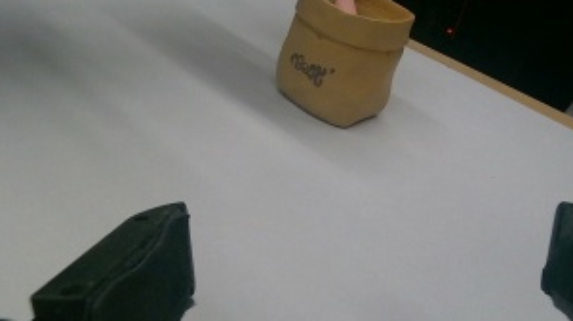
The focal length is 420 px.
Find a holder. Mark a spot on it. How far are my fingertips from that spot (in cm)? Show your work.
Where the fingertips would meet: at (366, 217), depth ≈ 11.2 cm
Holder: at (343, 54), depth ≈ 26.1 cm
Ahead = object depth - fingertip depth = 26.1 - 11.2 = 14.9 cm
Right of the fingertips ≈ -0.3 cm
Down from the fingertips ≈ -9.5 cm
Distance = √(ahead² + right² + down²) = √(14.9² + (-0.3)² + (-9.5)²) = 17.7 cm
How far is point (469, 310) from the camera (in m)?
0.19
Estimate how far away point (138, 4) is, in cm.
38.9
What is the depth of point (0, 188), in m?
0.18
